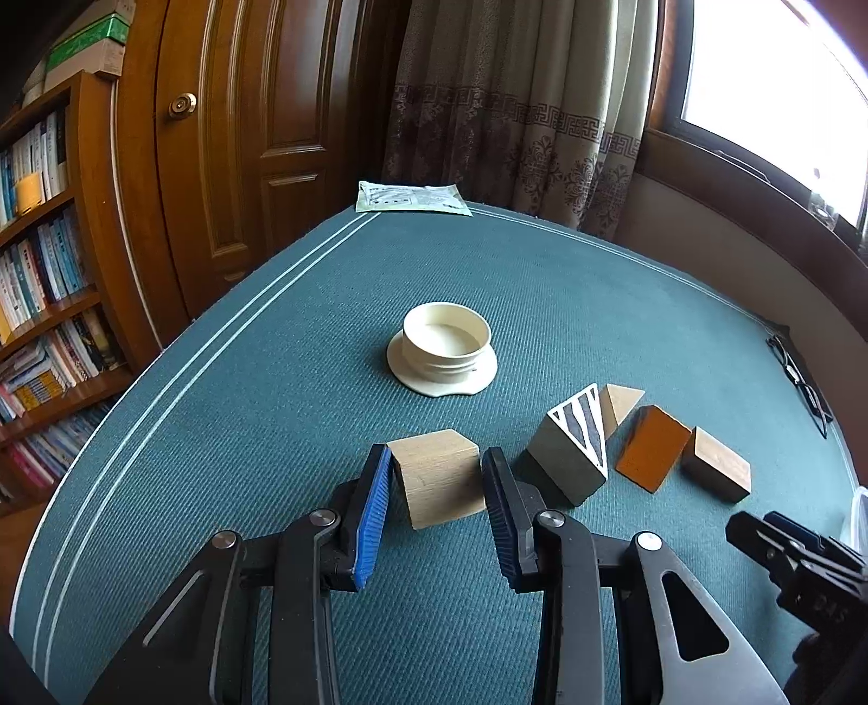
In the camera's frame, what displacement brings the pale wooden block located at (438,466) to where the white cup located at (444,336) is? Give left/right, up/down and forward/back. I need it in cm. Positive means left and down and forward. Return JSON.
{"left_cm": -0.4, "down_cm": -5.2, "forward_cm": 7.7}
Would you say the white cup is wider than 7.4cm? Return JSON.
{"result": false}
